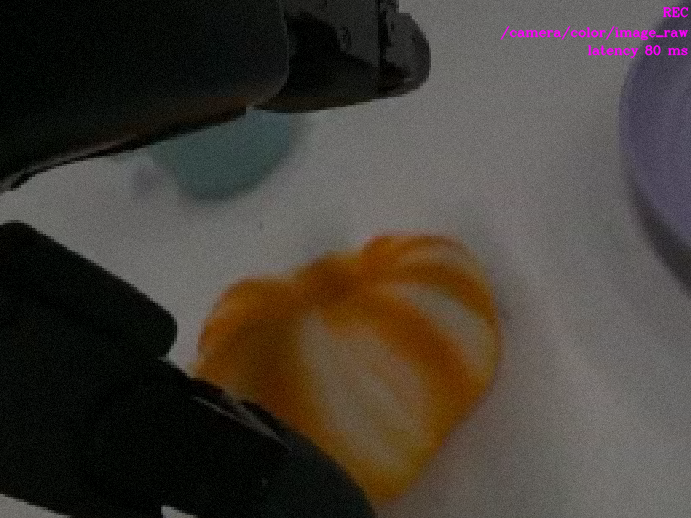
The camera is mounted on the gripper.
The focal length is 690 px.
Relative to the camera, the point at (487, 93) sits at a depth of 0.312 m.
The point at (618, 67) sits 0.290 m from the camera.
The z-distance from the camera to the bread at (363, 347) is 0.195 m.
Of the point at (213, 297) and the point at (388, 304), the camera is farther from the point at (213, 297).
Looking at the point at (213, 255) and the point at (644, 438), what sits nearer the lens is the point at (644, 438).
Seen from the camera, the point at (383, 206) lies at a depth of 0.293 m.
